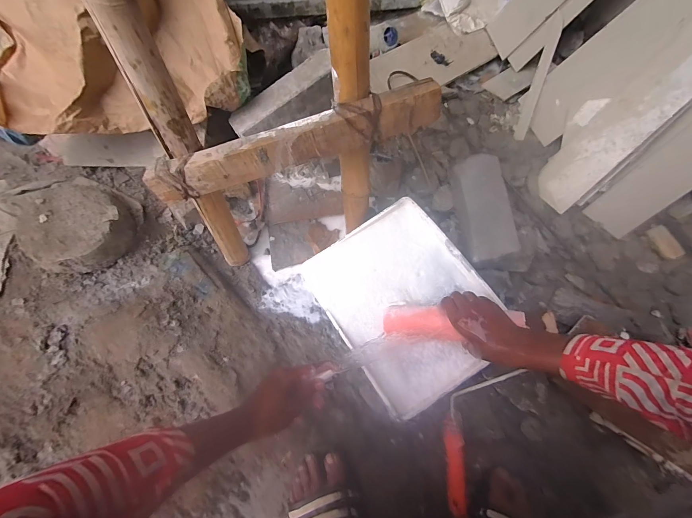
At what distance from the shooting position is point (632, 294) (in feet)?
2.326

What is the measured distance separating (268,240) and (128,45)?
1.480 ft

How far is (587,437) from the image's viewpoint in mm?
614

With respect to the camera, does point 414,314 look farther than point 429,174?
No

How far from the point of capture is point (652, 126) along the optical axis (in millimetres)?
598

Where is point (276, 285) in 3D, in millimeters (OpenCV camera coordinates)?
(-164, 62, 729)

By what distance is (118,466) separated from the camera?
0.857 ft

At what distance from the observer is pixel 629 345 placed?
0.349 meters

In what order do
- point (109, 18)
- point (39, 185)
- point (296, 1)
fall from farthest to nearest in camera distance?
point (296, 1)
point (39, 185)
point (109, 18)

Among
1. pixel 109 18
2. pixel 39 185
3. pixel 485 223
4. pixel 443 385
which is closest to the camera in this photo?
pixel 109 18

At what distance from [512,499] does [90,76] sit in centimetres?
110.0

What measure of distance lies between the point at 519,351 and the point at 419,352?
20.5 cm

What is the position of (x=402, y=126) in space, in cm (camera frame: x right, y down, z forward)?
(9.0, -21.2, 49.6)

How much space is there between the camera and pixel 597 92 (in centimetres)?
68.5

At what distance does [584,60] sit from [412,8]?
1.792 ft

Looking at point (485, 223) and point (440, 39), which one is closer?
point (485, 223)

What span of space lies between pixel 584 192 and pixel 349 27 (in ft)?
2.032

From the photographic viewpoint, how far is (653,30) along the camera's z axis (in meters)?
0.616

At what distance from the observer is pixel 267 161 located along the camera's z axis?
0.485 meters

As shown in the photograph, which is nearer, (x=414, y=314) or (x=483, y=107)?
(x=414, y=314)

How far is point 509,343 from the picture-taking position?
43.6cm

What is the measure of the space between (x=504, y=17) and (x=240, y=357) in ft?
3.665

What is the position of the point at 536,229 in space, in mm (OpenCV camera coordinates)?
(441, -69, 720)
